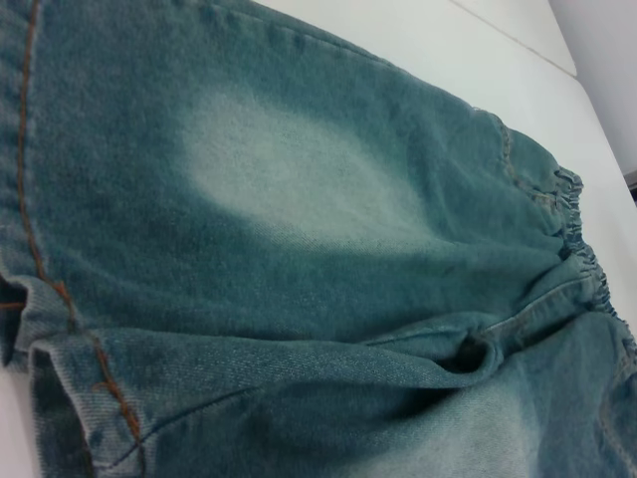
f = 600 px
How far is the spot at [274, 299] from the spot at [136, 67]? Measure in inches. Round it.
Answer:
4 in
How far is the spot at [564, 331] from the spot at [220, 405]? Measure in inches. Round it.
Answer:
12 in
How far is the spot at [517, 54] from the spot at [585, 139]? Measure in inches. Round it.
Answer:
6 in
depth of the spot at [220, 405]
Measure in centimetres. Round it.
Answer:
20 cm
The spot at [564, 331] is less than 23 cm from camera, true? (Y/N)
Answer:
N
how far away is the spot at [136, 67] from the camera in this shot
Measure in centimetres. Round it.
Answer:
26 cm
